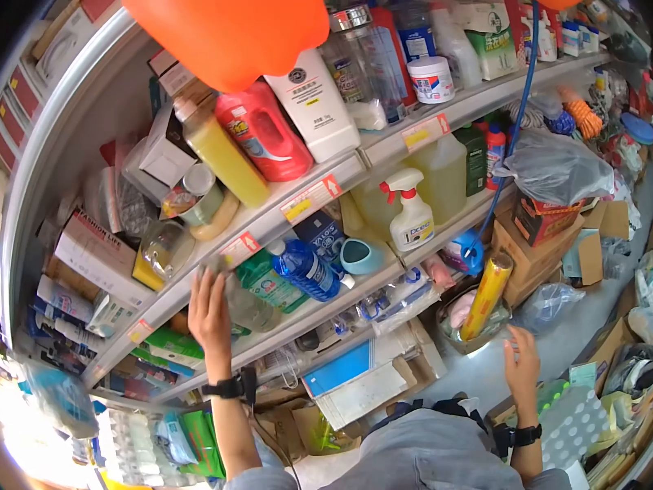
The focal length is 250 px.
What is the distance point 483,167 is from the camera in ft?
1.83

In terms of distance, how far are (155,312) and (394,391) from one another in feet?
2.77

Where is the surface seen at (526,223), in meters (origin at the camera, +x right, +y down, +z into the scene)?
(0.606, -0.073, 0.585)

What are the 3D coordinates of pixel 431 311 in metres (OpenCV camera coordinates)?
(0.596, 0.375, 1.302)

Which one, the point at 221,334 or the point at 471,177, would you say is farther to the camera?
the point at 471,177

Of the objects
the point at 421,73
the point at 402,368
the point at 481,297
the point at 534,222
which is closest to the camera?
the point at 421,73

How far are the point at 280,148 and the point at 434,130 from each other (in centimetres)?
25.3

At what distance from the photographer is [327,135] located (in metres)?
0.34

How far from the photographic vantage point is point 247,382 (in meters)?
0.40

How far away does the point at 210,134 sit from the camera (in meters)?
0.30

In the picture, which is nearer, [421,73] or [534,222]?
[421,73]

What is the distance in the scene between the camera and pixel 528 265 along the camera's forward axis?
61.4 centimetres

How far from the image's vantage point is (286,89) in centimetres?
27.7

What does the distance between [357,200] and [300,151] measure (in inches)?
13.82

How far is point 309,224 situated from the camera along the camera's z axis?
0.60m

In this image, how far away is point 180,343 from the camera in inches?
21.17

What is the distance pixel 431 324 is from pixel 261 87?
1.43 m

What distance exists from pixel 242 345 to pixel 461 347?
98.4 centimetres

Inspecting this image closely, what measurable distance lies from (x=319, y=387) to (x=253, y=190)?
2.945ft

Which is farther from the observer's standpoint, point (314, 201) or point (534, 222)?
point (534, 222)

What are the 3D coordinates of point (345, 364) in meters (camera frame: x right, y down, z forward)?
(0.076, 0.505, 0.976)

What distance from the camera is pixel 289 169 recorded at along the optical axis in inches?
14.65

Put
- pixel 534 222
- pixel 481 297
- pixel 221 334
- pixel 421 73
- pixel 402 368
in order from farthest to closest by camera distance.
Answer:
1. pixel 402 368
2. pixel 481 297
3. pixel 534 222
4. pixel 221 334
5. pixel 421 73
